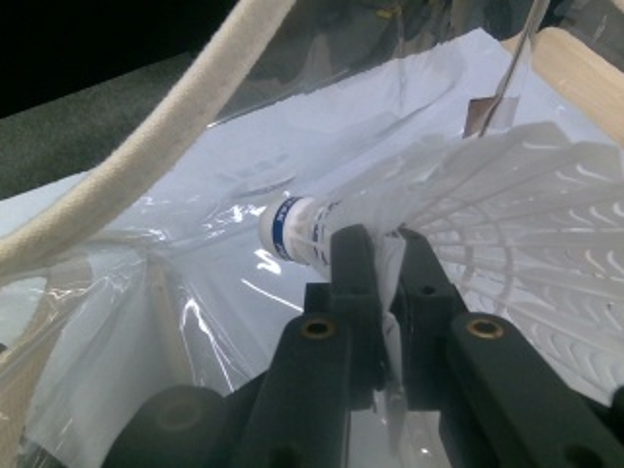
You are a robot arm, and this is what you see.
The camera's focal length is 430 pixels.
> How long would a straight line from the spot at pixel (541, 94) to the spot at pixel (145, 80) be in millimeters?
1278 mm
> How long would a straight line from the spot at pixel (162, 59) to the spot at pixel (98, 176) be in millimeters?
1426 mm
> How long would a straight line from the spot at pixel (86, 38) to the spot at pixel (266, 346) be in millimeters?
1229 mm
